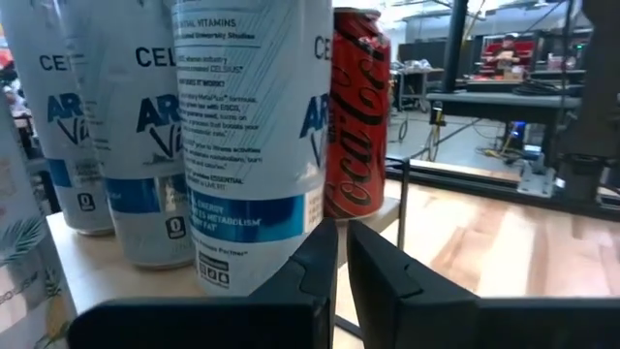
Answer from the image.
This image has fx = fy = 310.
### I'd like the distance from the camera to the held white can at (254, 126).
Maybe 103 mm.

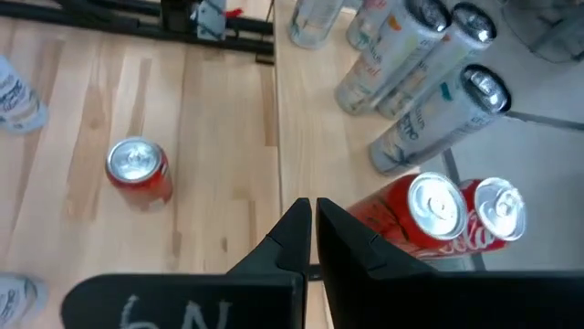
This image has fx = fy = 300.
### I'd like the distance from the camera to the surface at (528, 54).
Maybe 2508 mm.

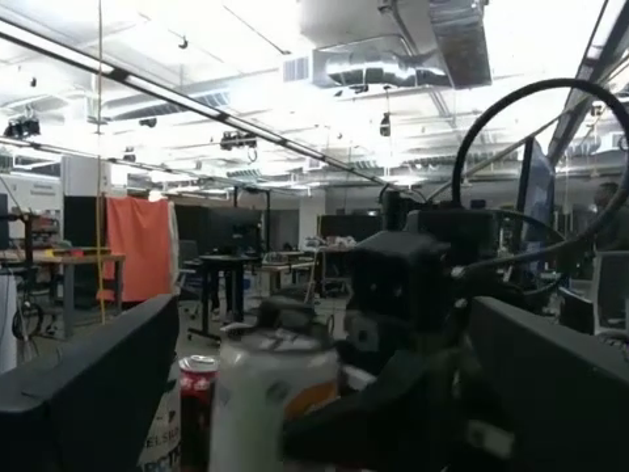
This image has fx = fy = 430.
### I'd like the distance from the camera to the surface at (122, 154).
Maybe 5219 mm.

